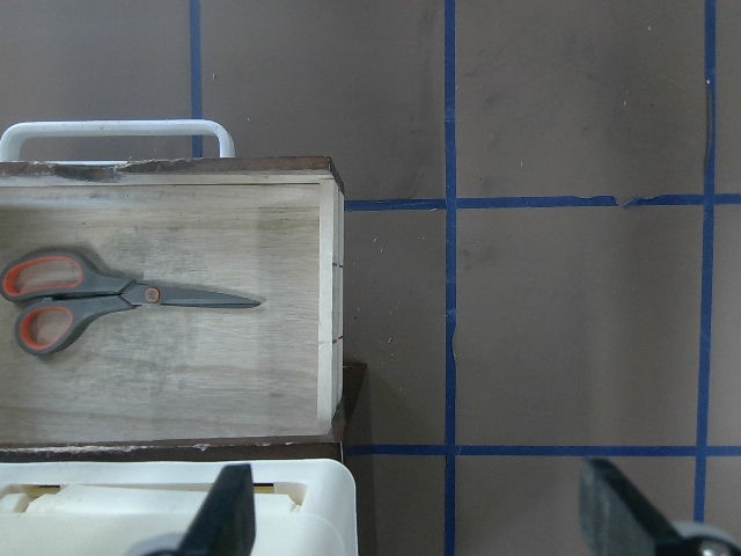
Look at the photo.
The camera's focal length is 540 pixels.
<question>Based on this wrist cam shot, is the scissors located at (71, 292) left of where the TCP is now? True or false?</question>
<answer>True</answer>
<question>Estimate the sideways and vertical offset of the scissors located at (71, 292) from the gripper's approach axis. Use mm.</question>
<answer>240 mm to the left, 23 mm up</answer>
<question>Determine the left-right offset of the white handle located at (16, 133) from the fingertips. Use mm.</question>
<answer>266 mm to the left</answer>
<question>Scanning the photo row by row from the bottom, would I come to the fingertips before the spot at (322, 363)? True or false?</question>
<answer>True</answer>
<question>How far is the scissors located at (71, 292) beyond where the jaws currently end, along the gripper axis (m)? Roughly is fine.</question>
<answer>0.24 m</answer>
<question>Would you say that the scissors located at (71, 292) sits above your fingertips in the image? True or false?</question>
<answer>True</answer>
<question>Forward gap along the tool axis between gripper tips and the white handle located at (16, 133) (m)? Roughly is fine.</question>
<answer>0.23 m</answer>
